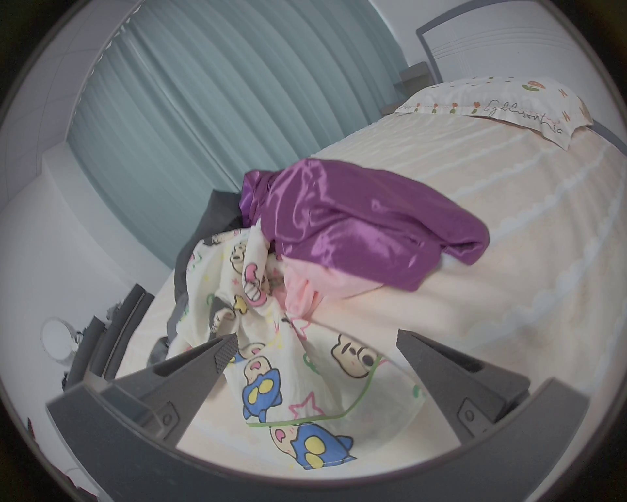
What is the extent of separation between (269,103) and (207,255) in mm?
1279

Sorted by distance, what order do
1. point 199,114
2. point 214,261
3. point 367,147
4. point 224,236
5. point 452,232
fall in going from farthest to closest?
point 199,114 > point 367,147 > point 224,236 > point 214,261 > point 452,232

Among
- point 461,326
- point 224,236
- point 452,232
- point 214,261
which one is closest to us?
point 461,326

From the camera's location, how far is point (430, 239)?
0.111 meters

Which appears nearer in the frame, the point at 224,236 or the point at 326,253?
the point at 326,253

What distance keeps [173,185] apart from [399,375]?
1.913 meters

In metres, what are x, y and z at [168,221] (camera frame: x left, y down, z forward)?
(1.571, -0.328, 1.482)

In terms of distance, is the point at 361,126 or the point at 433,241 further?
the point at 361,126

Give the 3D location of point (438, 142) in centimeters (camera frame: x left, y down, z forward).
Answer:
(-26.7, -23.1, 26.7)

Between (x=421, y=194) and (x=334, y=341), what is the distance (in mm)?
153

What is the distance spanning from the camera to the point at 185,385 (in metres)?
0.045

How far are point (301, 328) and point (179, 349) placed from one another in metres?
0.136

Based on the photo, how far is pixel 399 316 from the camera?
11.5 centimetres

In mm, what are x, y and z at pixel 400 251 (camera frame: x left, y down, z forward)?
(-64, 0, 114)

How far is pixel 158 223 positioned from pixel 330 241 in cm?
224.7

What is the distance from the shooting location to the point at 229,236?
0.220m

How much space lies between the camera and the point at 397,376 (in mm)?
87

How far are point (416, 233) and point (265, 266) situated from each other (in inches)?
5.87

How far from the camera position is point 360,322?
13.0cm

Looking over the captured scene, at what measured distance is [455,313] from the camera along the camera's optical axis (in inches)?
3.64

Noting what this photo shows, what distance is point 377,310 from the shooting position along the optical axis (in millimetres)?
128

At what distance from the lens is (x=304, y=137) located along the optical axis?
1093mm
